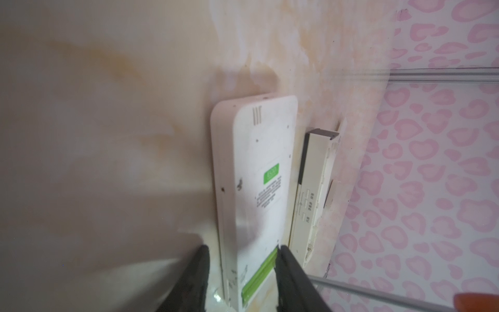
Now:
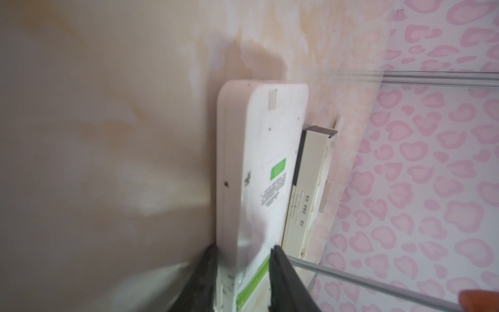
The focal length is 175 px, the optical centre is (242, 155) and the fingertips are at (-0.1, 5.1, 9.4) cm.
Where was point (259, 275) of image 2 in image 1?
[264, 272]
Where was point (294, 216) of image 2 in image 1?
[300, 213]
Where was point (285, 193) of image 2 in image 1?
[283, 194]
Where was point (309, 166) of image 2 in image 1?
[312, 165]
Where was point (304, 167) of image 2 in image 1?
[309, 167]
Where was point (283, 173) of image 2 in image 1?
[277, 177]
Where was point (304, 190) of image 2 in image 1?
[309, 189]
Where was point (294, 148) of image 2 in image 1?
[287, 153]
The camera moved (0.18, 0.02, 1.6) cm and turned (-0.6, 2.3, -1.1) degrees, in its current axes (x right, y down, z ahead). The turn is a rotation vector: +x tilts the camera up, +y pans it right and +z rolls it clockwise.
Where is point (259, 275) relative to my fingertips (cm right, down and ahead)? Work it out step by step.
Match in image 1: (264, 272)
Lens distortion: small
Without the rotation = (264, 272) rotated by (0.6, -2.3, 1.1) degrees = (255, 269)
Parallax in y = 269 - 275 = -6 px, too small to triangulate
Depth ≈ 11.8 cm
Right of the camera ≈ 1.1 cm
Down from the camera ≈ 7.6 cm
Offset = (right, down, depth) - fingertips = (1.1, 7.6, 11.8) - (-0.1, 5.1, 9.4) = (1.2, 2.5, 2.4) cm
Would the fingertips close on that exact spot? no
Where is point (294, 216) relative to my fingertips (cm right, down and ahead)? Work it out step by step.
Match in image 1: (300, 213)
Lens distortion: small
Without the rotation = (300, 213) rotated by (0.6, -2.3, 1.1) degrees = (291, 211)
Parallax in y = 211 - 216 = -5 px, too small to triangulate
Depth ≈ 17.5 cm
Right of the camera ≈ 5.2 cm
Down from the camera ≈ 5.7 cm
Offset = (right, down, depth) - fingertips = (5.2, 5.7, 17.5) - (-0.1, 5.1, 9.4) = (5.3, 0.6, 8.1) cm
Would the fingertips close on that exact spot? no
